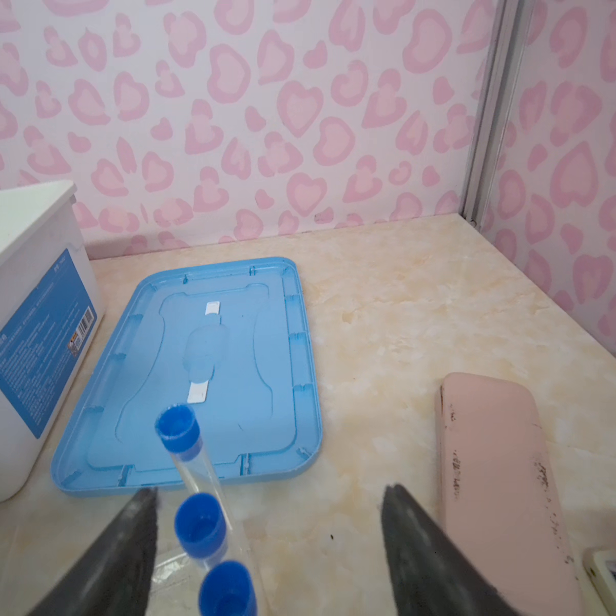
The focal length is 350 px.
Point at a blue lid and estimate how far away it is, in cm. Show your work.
Position in the image: (227, 597)
Opposite edges: (200, 588), (253, 588)
Size in the image = 253 - 200 = 53 px
Physical size ~ 1.5 cm
Depth = focal length * physical size / size in the image = 350 * 1.5 / 53 = 9.9 cm
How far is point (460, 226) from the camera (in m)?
0.57
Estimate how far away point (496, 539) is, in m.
0.21
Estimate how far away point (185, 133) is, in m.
0.58
